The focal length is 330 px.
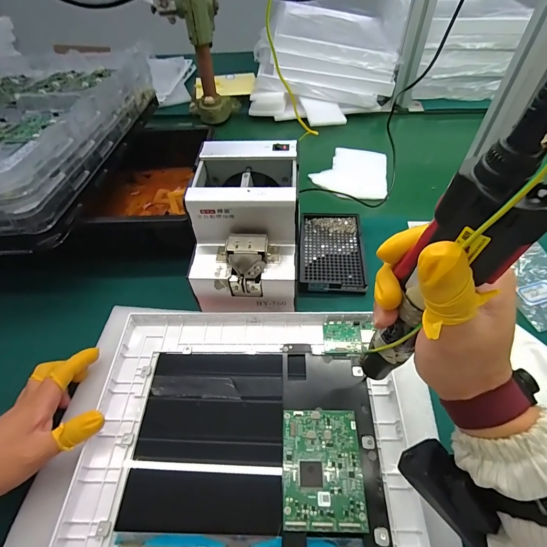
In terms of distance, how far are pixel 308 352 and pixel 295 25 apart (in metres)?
0.788

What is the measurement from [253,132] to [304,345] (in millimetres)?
587

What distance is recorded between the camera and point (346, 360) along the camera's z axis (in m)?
0.361

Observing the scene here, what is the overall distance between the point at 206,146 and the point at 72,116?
0.618 ft

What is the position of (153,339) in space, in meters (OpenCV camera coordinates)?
(-0.146, 0.080, 0.396)

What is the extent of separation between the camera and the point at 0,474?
27.2 centimetres

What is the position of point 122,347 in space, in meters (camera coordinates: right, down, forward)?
(-0.175, 0.086, 0.380)

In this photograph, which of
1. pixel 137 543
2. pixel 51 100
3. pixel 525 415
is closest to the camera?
pixel 525 415

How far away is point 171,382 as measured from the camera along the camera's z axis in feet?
3.998

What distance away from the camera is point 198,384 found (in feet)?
3.943

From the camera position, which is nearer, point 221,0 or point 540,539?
point 540,539

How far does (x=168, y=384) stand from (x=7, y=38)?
1.140 meters

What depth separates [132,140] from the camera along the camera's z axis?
57.5 centimetres

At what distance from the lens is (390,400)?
0.339m

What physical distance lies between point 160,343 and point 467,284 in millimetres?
337

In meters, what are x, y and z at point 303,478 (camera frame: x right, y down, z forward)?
(0.027, 0.182, 0.291)

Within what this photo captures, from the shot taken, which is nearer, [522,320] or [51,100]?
[522,320]

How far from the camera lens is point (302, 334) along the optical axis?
0.389 m

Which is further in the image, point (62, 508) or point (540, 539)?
point (62, 508)

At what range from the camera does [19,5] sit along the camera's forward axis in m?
1.022

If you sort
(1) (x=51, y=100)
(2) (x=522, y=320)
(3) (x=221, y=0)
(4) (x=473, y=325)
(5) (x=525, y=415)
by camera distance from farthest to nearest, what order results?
(3) (x=221, y=0)
(1) (x=51, y=100)
(2) (x=522, y=320)
(5) (x=525, y=415)
(4) (x=473, y=325)

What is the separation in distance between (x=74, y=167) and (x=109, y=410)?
1.004 feet

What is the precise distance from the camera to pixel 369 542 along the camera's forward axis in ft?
0.877
